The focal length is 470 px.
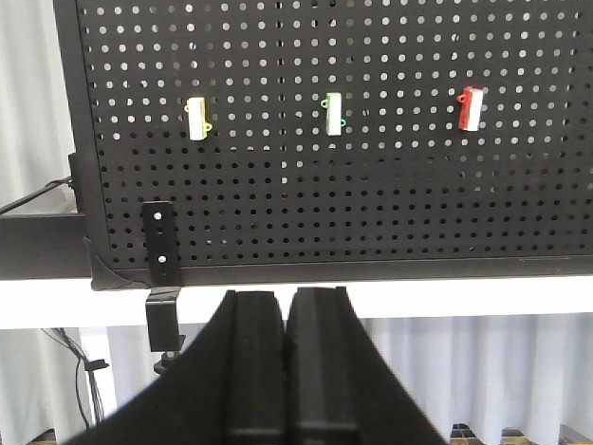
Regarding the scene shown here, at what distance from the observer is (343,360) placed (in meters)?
0.087

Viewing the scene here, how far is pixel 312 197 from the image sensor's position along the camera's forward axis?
1.515ft

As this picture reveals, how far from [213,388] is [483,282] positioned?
1.534 feet

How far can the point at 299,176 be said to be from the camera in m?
0.460

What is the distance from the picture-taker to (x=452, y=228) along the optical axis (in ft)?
1.567

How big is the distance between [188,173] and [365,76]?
0.192 metres

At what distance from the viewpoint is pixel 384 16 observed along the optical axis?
1.357 ft

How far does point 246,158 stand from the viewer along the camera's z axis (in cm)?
44.8

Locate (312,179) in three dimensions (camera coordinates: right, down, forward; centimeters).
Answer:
(1.6, -4.2, 45.7)

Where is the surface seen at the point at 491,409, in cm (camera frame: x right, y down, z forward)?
(54.5, 52.2, 135.4)

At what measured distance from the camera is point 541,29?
42.3 centimetres

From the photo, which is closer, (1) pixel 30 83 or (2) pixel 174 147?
(2) pixel 174 147

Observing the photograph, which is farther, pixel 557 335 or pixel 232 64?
pixel 557 335

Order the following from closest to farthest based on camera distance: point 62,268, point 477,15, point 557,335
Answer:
point 477,15, point 62,268, point 557,335

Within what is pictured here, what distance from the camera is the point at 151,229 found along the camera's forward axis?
1.523 feet

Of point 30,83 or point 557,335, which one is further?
point 557,335

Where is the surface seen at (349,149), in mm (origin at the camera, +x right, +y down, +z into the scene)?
(51, -70, 449)

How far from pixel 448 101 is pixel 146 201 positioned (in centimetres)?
30.6

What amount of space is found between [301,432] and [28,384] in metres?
1.559

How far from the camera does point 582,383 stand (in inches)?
54.38

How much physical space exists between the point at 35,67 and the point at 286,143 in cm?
100.4

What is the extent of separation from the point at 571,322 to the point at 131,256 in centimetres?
123.6

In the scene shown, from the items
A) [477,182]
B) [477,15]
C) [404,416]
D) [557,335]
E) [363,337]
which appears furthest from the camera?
[557,335]
